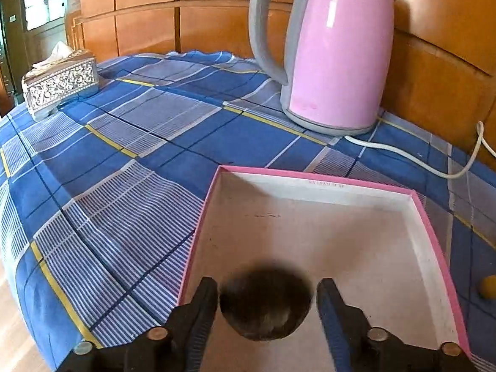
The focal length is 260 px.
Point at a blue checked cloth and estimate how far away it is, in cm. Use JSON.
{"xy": [100, 188], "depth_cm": 23.3}
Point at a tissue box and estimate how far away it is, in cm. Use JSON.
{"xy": [69, 81], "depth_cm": 35.7}
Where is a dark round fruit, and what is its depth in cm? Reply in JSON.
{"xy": [264, 303], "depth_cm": 10.8}
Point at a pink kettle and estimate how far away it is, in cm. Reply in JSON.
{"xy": [339, 30], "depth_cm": 23.2}
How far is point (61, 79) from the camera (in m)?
0.339
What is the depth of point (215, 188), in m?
0.210
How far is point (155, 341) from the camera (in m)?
0.067
